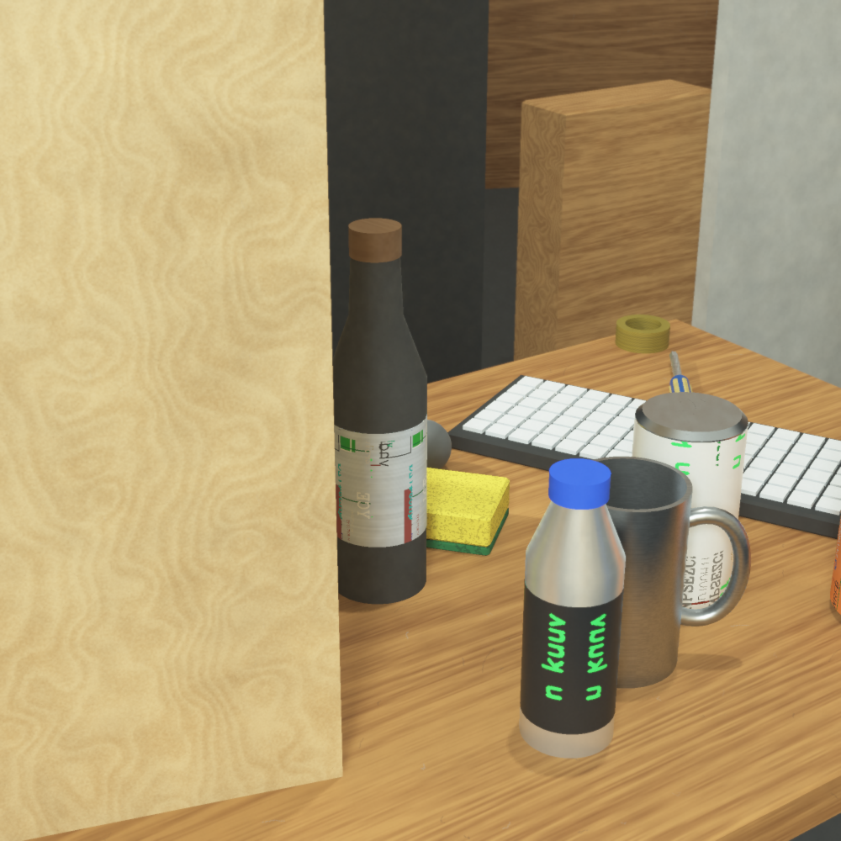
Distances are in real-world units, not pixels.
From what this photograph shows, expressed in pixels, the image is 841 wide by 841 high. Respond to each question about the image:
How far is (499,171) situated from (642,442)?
3.28m

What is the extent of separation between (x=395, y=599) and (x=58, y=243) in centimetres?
37.6

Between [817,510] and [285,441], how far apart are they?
1.505 ft

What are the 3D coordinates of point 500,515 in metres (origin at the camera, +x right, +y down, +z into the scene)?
(0.054, 0.063, 0.955)

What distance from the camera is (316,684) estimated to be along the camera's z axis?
701 millimetres

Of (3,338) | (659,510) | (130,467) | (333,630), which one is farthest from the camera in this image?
(659,510)

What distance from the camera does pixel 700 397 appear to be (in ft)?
2.83

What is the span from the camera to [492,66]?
3911mm

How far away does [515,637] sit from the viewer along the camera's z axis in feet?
2.77

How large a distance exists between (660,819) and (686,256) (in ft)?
6.01

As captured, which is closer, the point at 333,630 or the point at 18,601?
the point at 18,601

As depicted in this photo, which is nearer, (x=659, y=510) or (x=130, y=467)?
(x=130, y=467)

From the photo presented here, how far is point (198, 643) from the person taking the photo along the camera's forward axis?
0.67 meters

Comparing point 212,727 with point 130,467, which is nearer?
point 130,467

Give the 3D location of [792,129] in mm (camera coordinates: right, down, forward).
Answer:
(590, -462, 2272)

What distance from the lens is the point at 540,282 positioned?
2.33 meters

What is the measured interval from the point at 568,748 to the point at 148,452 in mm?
274

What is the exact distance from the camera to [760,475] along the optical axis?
1003 mm

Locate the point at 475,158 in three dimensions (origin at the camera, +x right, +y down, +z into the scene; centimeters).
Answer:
(5.9, -28.2, 154.3)

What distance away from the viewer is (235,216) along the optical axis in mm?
595

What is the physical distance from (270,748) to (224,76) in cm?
32.8

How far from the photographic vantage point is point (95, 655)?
2.153 ft

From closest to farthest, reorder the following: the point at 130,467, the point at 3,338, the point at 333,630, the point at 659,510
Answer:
the point at 3,338 → the point at 130,467 → the point at 333,630 → the point at 659,510
